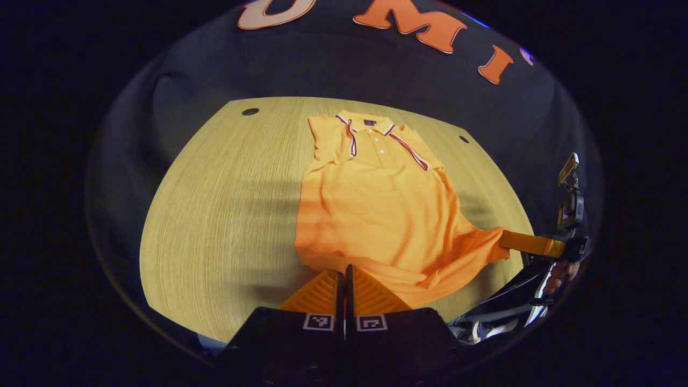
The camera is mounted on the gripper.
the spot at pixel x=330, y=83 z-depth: 42.6 centimeters
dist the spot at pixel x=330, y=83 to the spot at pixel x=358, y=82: 8.8 centimeters
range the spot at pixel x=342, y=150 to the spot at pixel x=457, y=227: 22.4 centimeters
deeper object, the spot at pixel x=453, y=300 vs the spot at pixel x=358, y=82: the spot at pixel x=358, y=82
